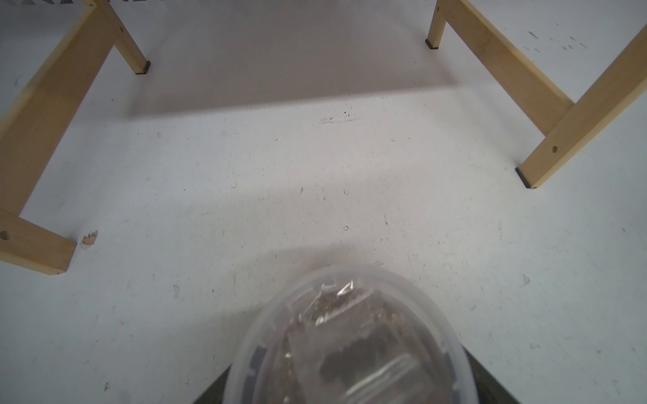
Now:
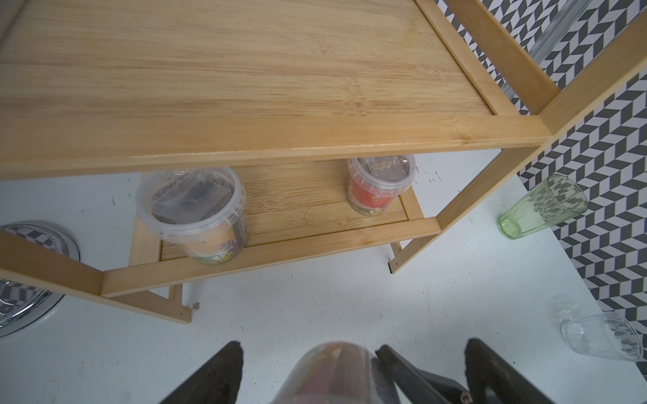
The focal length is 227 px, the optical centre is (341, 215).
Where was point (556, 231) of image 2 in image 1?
out of view
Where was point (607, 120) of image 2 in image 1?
out of view
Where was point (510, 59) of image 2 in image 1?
out of view
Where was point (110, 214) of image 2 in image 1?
out of view
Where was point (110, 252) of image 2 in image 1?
out of view
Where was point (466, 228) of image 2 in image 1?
out of view
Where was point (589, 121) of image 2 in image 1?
out of view
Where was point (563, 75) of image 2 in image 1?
out of view
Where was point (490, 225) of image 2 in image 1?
out of view
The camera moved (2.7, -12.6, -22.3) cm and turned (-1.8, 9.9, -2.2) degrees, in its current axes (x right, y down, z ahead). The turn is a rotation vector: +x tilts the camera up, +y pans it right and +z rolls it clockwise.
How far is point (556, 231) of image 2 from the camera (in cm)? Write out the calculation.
In image 1: out of view, so can't triangulate
Depth ≈ 57.8 cm
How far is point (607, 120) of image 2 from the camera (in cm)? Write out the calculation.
In image 1: out of view, so can't triangulate
Depth ≈ 47.7 cm
